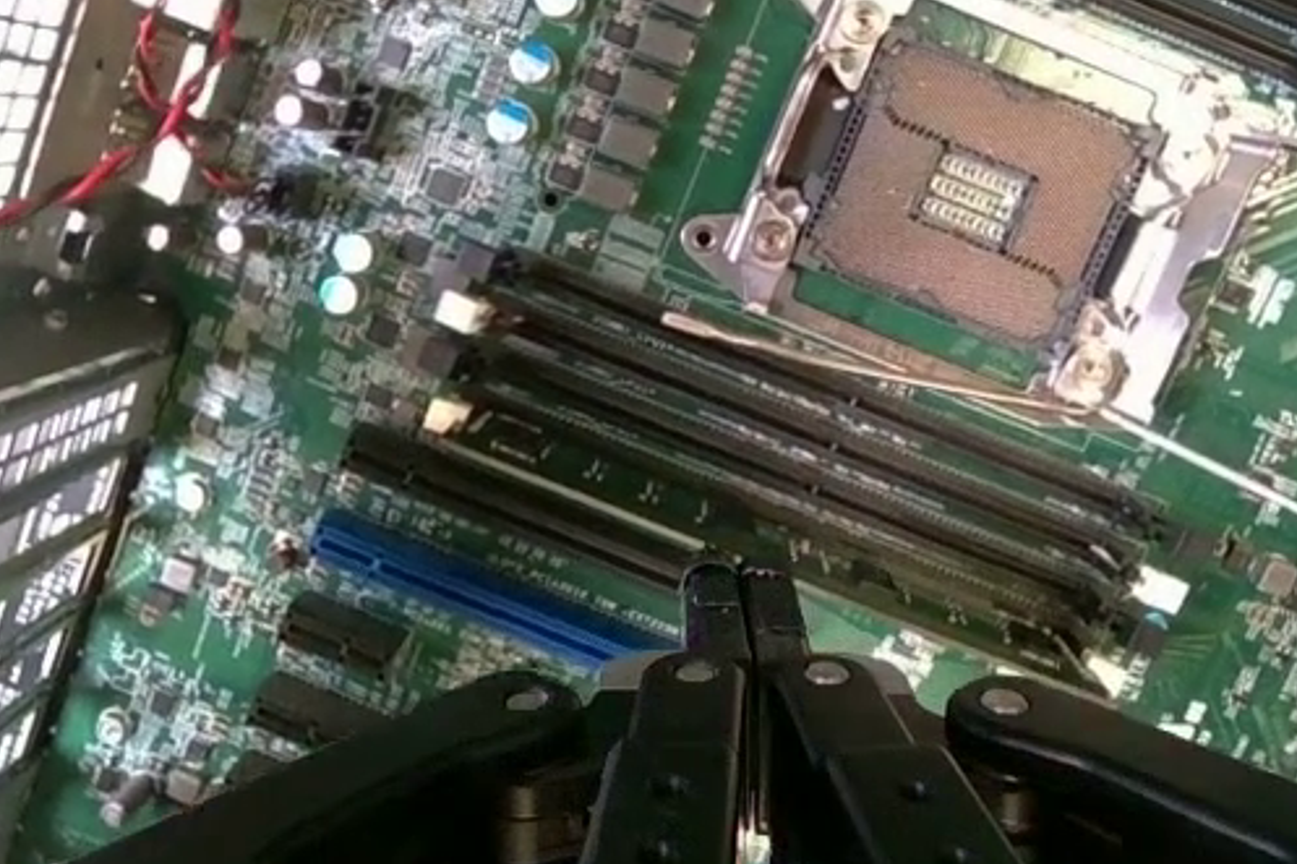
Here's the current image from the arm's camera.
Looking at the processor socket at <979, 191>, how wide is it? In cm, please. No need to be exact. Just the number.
6
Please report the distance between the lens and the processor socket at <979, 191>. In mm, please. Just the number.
207
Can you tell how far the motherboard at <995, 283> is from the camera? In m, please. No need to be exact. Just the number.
0.21
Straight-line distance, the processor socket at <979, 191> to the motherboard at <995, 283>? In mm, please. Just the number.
19
